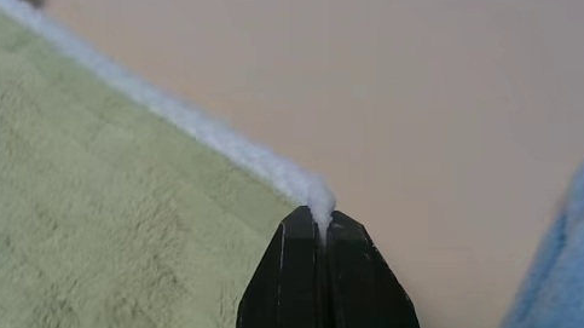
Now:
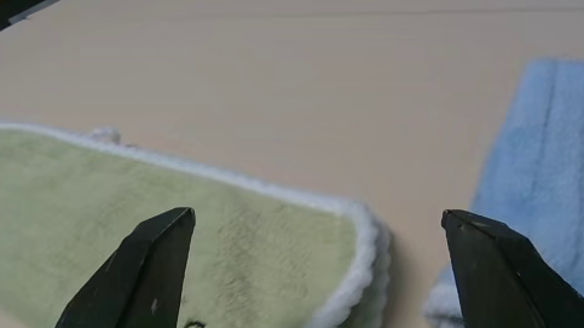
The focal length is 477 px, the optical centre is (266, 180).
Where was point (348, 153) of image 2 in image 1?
[345, 115]
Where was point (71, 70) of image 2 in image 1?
out of view
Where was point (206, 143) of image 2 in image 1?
[147, 31]
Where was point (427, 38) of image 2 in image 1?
out of view
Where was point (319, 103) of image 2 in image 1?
[320, 16]
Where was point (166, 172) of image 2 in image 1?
[77, 69]
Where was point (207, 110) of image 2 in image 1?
out of view
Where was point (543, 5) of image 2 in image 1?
out of view
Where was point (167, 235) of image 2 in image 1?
on the gripper
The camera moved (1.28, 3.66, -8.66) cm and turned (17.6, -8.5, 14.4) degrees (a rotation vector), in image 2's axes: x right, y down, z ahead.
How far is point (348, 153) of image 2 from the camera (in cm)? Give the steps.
Match in image 1: (345, 115)
Lens distortion: small
With the camera's turn undone = (345, 115) rotated by (-17.6, 8.5, -14.4) degrees = (419, 234)
Disparity in y = 234 - 153 = 81 px
Pixels from centre = 234 - 180 = 54 px
Depth = (focal length × move down - pixels from centre × move ahead) / disparity = (477 × 3.66 - 54 × (-8.66)) / 81 = (1745.82 - (-467.64)) / 81 = 2213.46 / 81 = 27.3 cm
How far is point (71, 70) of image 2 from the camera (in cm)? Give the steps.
Match in image 1: out of view, so can't triangulate
Depth by eye ≈ 49.7 cm
